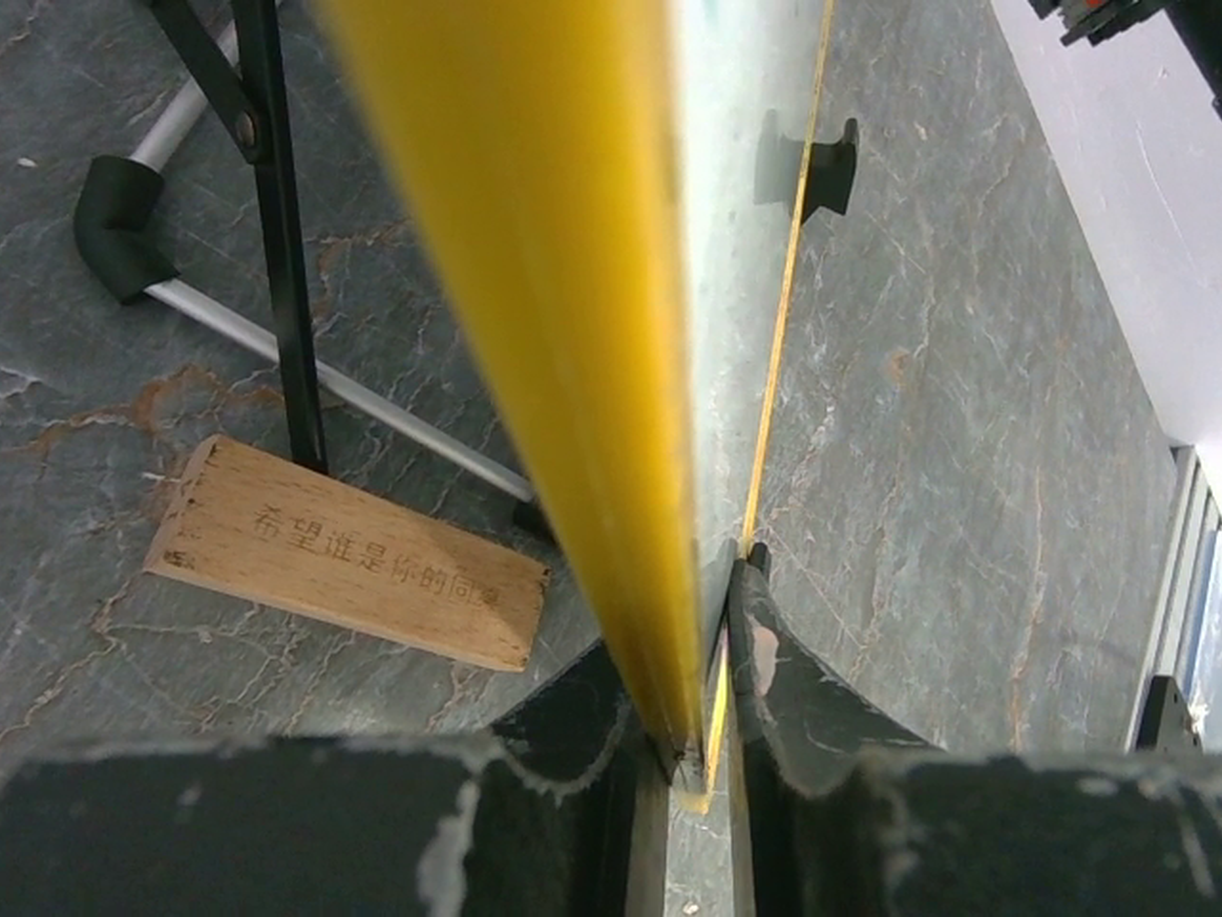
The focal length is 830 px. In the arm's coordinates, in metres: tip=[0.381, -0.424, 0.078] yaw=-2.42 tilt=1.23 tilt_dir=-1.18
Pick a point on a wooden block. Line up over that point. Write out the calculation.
Wooden block: pixel (273, 535)
Going straight down, the gripper lands at: (539, 580)
Gap right in the picture: about -0.056 m
Gap up in the picture: about 0.006 m
Picture right, in the arm's axes = (cos(yaw), sin(yaw)) = (cos(-2.42), sin(-2.42)) = (-0.751, -0.661)
Picture up, in the arm's axes = (-sin(yaw), cos(yaw)) = (0.661, -0.751)
Move = gap right * picture right + gap up * picture up = -0.056 * (-0.751, -0.661) + 0.006 * (0.661, -0.751) = (0.046, 0.033) m
Target = tip + move = (0.381, -0.424) + (0.046, 0.033) = (0.427, -0.391) m
Length of the move = sqrt(0.046^2 + 0.033^2) = 0.057 m
Lined up before the move (within 0.02 m)? 0.057 >= 0.02, so no
